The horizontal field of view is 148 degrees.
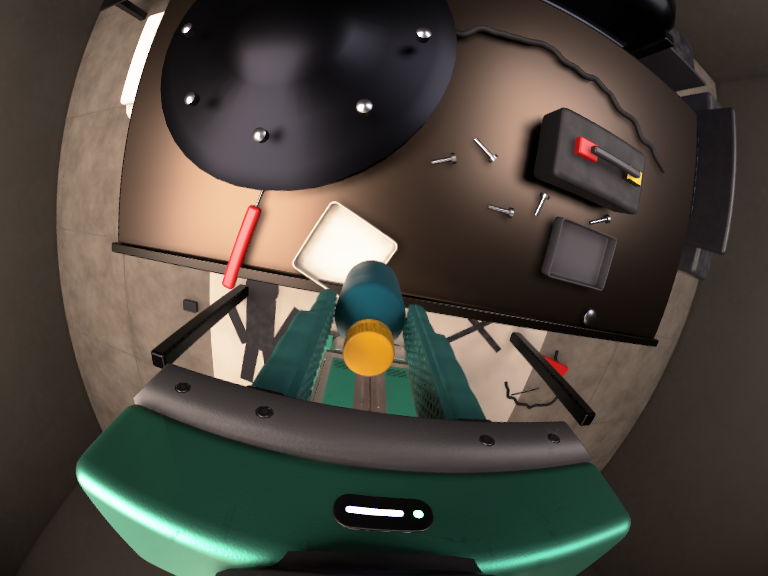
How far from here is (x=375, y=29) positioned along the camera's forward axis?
0.369m

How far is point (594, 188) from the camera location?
1.486ft

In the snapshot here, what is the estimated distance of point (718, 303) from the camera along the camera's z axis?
1227mm

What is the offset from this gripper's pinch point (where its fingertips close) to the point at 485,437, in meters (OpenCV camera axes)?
(0.037, 0.023, -0.137)

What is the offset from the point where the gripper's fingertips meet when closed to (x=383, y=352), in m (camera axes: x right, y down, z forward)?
(0.009, 0.016, -0.053)

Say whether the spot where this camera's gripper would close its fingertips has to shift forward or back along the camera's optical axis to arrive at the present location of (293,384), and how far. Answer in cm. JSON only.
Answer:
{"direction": "back", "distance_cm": 11.2}

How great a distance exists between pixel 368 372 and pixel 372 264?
115mm

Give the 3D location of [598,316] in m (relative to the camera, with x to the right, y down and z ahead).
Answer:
(0.558, 0.074, 0.632)

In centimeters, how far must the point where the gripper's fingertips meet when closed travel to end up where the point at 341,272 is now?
38.1

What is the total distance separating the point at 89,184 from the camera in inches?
44.86

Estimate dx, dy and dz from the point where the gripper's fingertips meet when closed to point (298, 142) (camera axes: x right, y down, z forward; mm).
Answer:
(-133, -261, 235)

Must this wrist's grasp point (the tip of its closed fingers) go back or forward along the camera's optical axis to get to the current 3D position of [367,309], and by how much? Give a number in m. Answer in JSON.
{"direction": "back", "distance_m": 0.027}

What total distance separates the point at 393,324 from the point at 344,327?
0.031 metres

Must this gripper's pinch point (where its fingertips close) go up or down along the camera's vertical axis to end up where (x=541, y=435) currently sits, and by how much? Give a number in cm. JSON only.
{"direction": "down", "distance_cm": 2.7}

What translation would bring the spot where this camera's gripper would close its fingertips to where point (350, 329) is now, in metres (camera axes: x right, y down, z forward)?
(-0.010, 0.006, -0.041)

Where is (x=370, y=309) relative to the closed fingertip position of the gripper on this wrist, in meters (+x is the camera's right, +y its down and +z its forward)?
(0.001, -0.005, -0.027)

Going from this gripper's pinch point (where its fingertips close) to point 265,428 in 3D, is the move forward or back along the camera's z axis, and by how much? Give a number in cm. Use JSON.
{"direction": "back", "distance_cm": 14.7}

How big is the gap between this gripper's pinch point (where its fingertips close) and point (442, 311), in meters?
0.405

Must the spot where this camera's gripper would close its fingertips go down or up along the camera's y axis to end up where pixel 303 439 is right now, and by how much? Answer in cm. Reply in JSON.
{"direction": "down", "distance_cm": 1.7}
